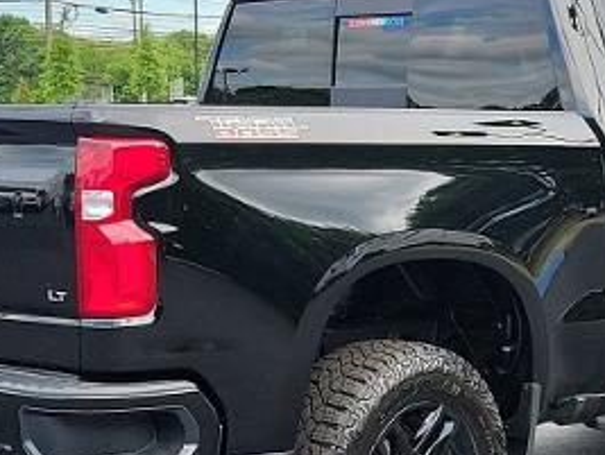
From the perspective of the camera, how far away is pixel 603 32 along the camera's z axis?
5825 millimetres

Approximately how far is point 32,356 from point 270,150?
82 cm

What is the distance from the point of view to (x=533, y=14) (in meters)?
5.75

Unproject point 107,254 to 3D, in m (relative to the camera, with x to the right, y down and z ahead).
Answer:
(-0.48, 0.07, 4.37)

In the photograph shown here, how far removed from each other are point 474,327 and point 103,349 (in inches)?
63.9

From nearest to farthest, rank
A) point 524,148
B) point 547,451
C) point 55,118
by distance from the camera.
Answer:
point 55,118
point 524,148
point 547,451

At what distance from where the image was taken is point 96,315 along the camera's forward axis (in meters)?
4.39

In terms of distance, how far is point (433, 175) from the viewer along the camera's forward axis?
5053 mm

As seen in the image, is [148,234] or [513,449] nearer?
[148,234]

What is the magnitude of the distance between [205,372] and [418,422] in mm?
826

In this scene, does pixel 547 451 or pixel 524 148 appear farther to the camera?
pixel 547 451

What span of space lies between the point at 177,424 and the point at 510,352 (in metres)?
1.45

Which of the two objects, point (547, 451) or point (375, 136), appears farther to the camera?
point (547, 451)

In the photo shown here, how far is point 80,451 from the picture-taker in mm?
4405

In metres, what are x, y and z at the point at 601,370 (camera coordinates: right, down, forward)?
(0.98, 0.47, 5.67)

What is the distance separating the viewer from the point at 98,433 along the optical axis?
4417 millimetres

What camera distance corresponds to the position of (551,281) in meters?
5.41

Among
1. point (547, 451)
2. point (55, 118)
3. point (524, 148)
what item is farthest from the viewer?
point (547, 451)

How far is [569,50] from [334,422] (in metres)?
1.62

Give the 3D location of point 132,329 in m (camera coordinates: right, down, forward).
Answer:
(-0.43, 0.26, 4.40)

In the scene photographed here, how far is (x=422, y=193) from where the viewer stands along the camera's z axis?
5.02 m

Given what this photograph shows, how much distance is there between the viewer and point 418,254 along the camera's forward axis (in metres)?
5.00

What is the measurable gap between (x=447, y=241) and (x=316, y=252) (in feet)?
1.57
